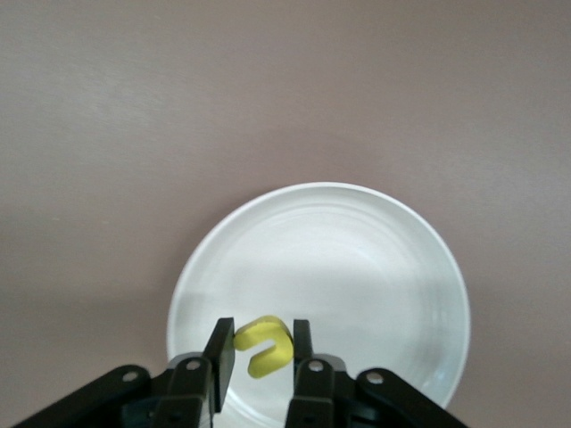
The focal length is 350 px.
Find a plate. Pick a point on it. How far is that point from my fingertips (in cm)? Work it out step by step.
Where the fingertips would meet: pixel (265, 341), depth ≈ 16.4 cm
Plate: pixel (337, 256), depth ≈ 24.2 cm
Ahead = object depth - fingertip depth = 24.2 - 16.4 = 7.8 cm
Right of the fingertips ≈ 4.6 cm
Down from the fingertips ≈ -3.1 cm
Total distance = √(ahead² + right² + down²) = √(7.8² + 4.6² + (-3.1)²) = 9.6 cm
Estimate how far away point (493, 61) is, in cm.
25.4
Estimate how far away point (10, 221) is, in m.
0.23
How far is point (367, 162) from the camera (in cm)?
24.7
